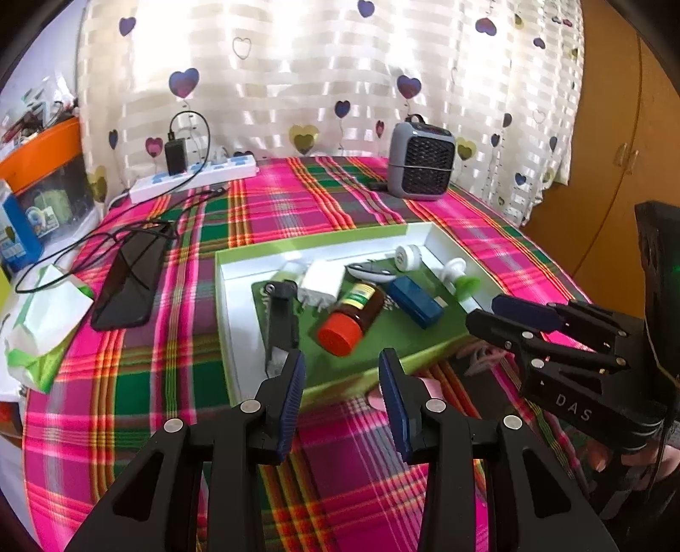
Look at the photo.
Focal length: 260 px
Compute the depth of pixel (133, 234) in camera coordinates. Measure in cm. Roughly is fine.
Roughly 26 centimetres from the viewpoint.

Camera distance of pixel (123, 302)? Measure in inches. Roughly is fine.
Around 7 inches.

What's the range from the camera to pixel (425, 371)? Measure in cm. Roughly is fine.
19 centimetres.

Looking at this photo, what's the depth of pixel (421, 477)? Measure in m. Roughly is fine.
I'd say 0.13 metres.

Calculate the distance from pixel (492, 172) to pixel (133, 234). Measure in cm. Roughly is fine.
Straight line: 98 centimetres.

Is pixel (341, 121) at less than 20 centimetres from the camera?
no

